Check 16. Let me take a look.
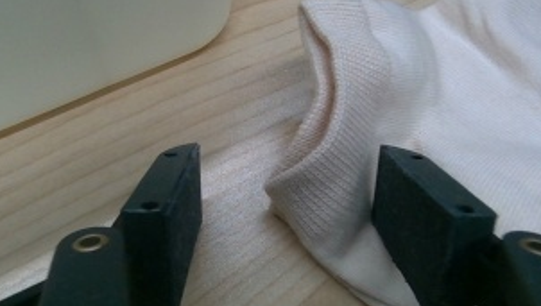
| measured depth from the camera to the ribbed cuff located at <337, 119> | 8 centimeters |
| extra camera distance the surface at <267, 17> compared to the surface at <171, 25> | 3 centimeters |
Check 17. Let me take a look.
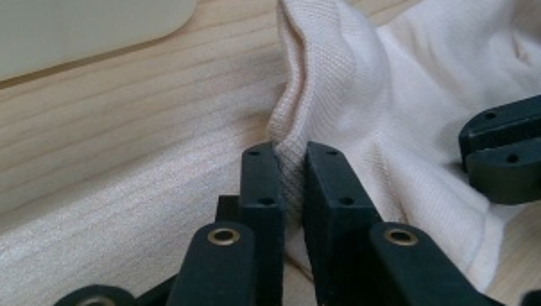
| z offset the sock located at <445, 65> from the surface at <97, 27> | 4 centimeters |
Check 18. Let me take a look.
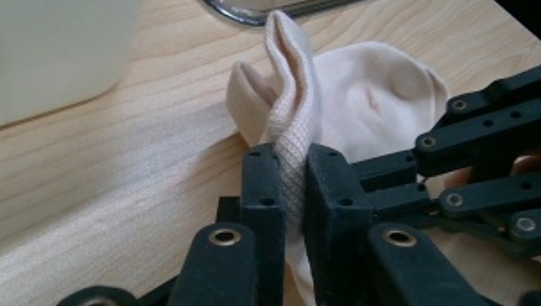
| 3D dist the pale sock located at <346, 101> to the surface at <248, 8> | 9 centimeters |
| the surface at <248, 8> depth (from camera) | 24 centimeters |
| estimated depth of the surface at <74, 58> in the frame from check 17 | 11 centimeters |
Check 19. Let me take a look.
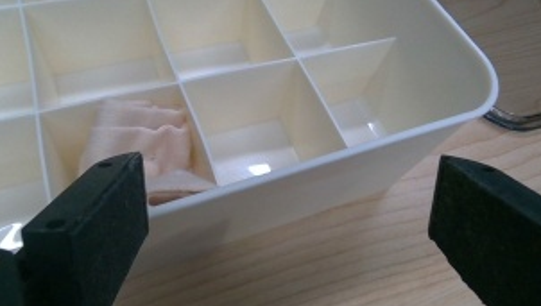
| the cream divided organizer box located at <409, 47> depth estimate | 20 centimeters |
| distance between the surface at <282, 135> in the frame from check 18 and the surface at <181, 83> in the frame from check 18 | 9 centimeters |
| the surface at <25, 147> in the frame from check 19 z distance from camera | 16 centimeters |
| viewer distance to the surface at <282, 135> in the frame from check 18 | 11 centimeters |
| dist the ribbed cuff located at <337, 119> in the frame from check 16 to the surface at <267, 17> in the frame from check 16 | 9 centimeters |
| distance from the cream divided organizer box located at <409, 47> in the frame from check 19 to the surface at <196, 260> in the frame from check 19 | 15 centimeters |
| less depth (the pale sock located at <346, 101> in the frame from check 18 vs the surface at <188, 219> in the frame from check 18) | the surface at <188, 219> in the frame from check 18 |
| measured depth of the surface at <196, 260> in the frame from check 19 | 18 centimeters |
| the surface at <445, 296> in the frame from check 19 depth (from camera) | 19 centimeters |
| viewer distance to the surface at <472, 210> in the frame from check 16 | 7 centimeters |
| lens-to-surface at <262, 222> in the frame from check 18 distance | 8 centimeters |
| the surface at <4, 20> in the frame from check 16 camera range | 9 centimeters |
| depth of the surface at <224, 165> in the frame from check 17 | 12 centimeters |
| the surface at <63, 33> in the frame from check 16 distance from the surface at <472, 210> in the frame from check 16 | 10 centimeters |
